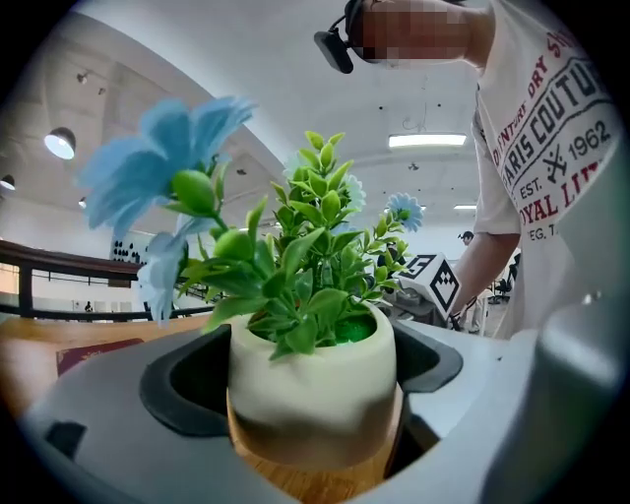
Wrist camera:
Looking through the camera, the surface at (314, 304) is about 7.9 cm away.
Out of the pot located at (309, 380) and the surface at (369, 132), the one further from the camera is the surface at (369, 132).
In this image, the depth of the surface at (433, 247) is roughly 403.7 cm.
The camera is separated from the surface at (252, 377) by 5.7 cm.
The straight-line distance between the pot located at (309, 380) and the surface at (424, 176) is 456.1 cm.
